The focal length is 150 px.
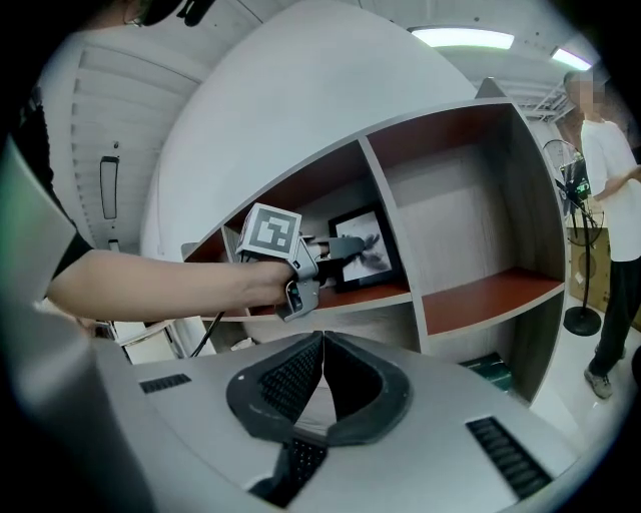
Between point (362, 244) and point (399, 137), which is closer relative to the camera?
point (399, 137)

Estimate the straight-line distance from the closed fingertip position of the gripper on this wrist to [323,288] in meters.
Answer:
0.25

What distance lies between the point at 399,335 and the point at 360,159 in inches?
14.25

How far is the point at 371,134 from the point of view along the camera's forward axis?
158 millimetres

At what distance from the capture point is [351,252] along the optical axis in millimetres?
251

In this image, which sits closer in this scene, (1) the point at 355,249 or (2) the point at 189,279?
(2) the point at 189,279

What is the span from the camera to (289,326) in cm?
42.4

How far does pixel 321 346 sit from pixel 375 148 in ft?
0.83

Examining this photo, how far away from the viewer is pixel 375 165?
163mm

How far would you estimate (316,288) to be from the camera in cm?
22.8

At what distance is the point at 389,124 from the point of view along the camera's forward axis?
0.14m

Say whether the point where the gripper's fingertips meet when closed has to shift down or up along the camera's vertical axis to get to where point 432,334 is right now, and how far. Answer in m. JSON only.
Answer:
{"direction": "down", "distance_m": 0.048}

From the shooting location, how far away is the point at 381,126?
14.9 cm

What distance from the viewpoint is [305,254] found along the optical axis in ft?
0.65

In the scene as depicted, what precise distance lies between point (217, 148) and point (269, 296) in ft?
2.25

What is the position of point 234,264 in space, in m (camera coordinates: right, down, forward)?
(-0.114, 0.010, 0.181)

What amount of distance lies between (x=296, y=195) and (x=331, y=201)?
0.264ft

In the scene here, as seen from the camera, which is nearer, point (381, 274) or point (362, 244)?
point (381, 274)

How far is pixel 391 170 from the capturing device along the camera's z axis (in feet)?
0.86

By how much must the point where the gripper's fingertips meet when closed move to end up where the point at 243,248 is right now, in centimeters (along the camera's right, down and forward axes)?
(-8.6, -6.2, 6.1)

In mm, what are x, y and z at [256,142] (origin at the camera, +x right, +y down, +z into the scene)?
(-206, -359, 390)

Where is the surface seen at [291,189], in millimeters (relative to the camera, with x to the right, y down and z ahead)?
(-55, -121, 258)

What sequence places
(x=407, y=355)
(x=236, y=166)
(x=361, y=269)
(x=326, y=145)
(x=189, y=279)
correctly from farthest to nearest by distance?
1. (x=236, y=166)
2. (x=326, y=145)
3. (x=361, y=269)
4. (x=189, y=279)
5. (x=407, y=355)

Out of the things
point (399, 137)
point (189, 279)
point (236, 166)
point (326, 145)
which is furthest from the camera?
point (236, 166)

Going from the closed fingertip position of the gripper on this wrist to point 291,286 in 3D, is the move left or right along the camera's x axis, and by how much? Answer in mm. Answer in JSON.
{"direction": "left", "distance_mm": 37}

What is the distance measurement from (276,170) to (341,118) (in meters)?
0.21

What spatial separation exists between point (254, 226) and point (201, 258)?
0.45 m
